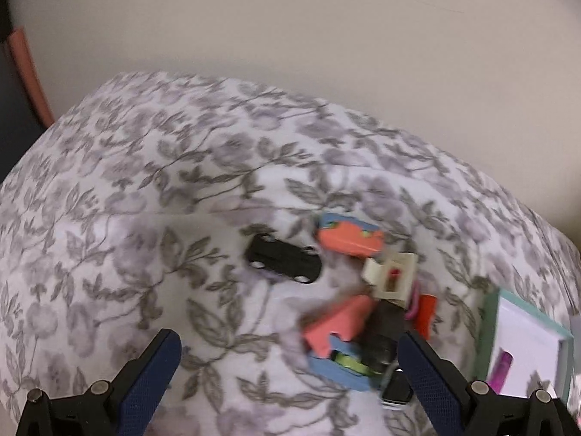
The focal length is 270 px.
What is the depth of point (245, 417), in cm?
20.4
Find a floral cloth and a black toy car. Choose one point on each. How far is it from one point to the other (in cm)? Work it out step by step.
Floral cloth: at (117, 232), depth ≈ 27.1 cm
Black toy car: at (268, 253), depth ≈ 24.9 cm
Gap in the image plane ≈ 18.9 cm
Depth gap = 27.1 - 24.9 = 2.2 cm
Total distance = √(gap in the image plane² + depth gap²) = √(18.9² + 2.2²) = 19.0 cm
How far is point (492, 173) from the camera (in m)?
0.38
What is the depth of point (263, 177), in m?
0.32
